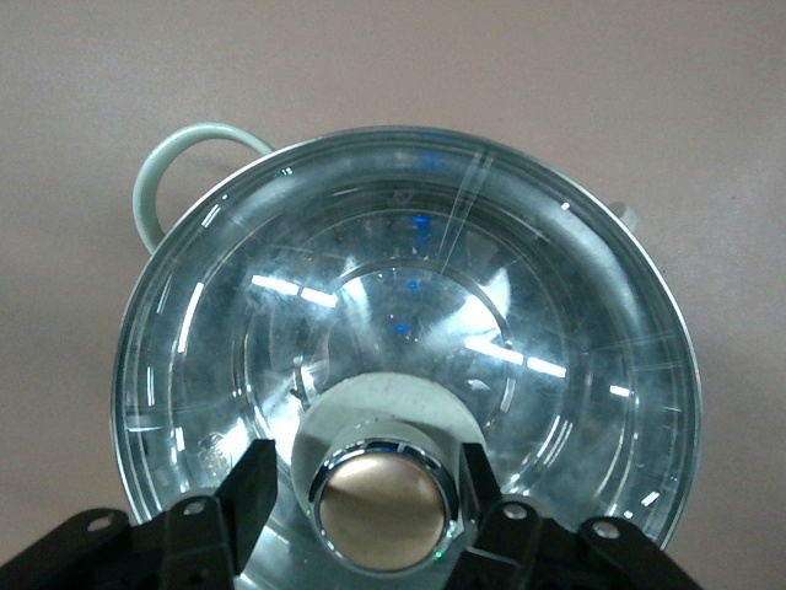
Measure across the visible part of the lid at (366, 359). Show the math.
Physical size: about 22.4 cm
Edges: (113, 399), (677, 311)
Size in pixels = sqrt((677 - 113)^2 + (399 - 311)^2) = 571 px
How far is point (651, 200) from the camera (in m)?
0.301
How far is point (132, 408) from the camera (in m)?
0.200
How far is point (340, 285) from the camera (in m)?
0.215
